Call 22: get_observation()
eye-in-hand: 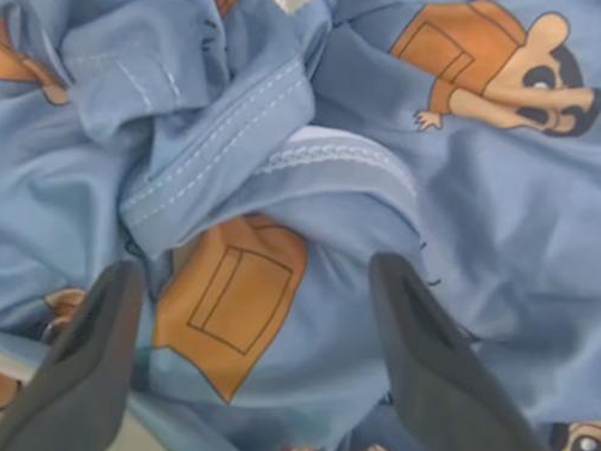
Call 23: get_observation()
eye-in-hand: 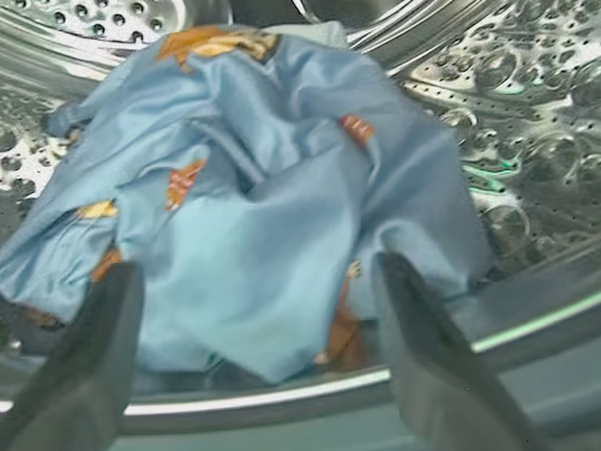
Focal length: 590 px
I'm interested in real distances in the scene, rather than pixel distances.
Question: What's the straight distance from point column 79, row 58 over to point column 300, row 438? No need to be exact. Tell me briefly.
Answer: Around 29 cm, point to point.

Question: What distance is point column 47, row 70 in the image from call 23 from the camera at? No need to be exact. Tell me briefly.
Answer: Somewhere near 35 cm.

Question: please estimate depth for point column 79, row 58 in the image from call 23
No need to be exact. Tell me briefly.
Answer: Depth: 36 cm.

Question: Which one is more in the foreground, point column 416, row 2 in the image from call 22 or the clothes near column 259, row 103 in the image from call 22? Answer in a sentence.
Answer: The clothes near column 259, row 103 in the image from call 22 is closest.

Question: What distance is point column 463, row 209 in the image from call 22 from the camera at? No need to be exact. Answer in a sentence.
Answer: Point column 463, row 209 in the image from call 22 sits about 13 cm away.

